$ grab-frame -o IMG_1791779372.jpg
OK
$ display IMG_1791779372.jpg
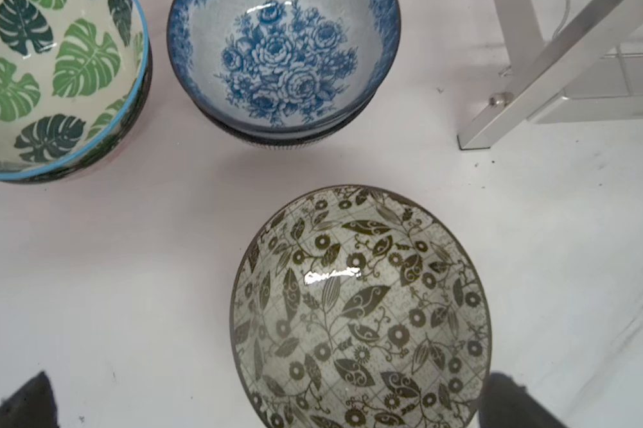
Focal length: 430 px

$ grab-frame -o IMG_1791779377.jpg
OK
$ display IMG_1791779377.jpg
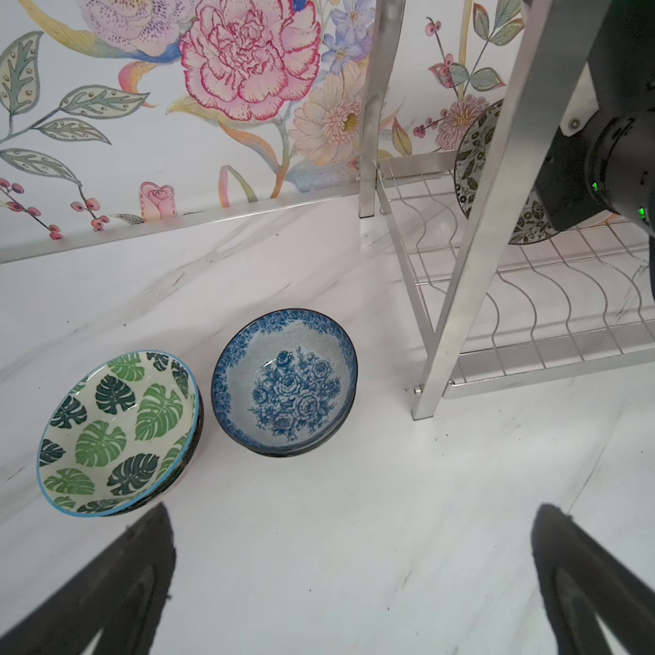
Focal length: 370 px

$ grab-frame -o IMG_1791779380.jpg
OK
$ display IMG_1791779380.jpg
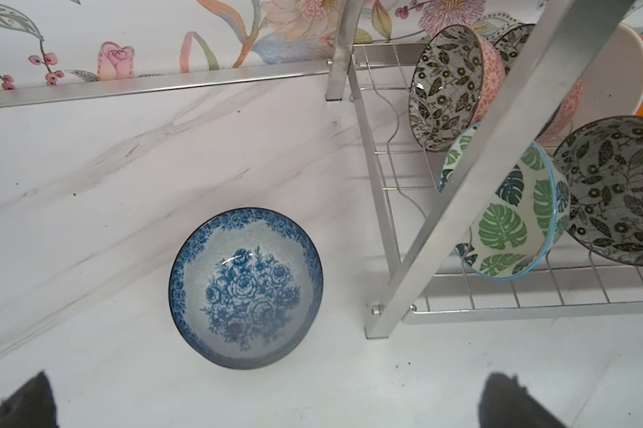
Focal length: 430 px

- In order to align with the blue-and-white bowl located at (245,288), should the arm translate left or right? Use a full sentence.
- Measured against the claw, the blue-and-white bowl located at (245,288) lies left.
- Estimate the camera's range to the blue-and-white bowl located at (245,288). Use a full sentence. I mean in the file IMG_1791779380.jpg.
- The image puts the blue-and-white bowl located at (245,288) at a depth of 0.371 meters.
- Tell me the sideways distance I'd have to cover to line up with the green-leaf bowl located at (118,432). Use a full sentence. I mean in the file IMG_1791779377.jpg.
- The horizontal offset in the image from the tool tip to the green-leaf bowl located at (118,432) is 0.205 meters to the left.
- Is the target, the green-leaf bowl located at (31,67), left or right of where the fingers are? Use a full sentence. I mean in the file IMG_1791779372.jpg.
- For alignment with the green-leaf bowl located at (31,67), the direction of travel is left.
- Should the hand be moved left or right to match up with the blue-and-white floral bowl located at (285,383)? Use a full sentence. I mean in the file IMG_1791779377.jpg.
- The blue-and-white floral bowl located at (285,383) is positioned to the gripper's left.
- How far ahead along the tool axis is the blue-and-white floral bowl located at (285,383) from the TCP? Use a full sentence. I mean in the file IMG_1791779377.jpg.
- Only counting the approach direction, the blue-and-white floral bowl located at (285,383) is forward of the fingertip plane by 0.212 meters.
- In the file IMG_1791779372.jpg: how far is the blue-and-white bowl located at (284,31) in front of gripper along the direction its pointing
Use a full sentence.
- For the fingertips to be even with the blue-and-white bowl located at (284,31), the arm must advance 0.207 meters.
